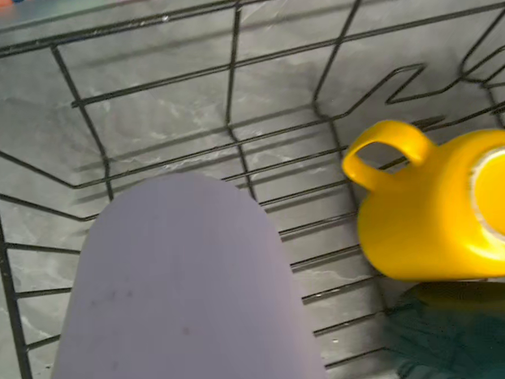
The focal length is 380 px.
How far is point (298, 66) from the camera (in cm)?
34.3
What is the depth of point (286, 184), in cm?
32.9
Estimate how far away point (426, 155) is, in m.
0.220
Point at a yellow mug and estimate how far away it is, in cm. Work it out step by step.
Pixel: (464, 215)
Opposite edges: (453, 139), (458, 279)
Apparent span = sqrt((458 - 453)**2 + (279 - 139)**2) = 140 px
Actual span ~ 7.5 cm
Distance = focal length * actual span / apparent span = 380 * 7.5 / 140 = 20.4 cm
